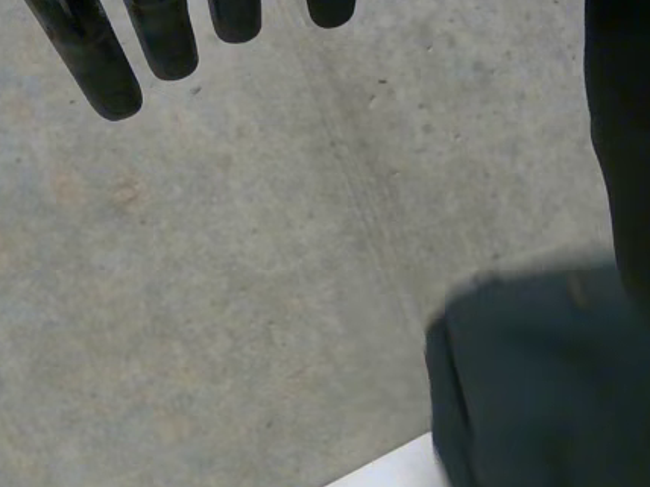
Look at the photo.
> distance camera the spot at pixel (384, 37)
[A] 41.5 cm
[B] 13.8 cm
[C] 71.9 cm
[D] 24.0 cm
C
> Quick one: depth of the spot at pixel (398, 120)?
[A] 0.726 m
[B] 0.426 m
A
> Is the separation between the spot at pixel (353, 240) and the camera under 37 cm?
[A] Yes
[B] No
B
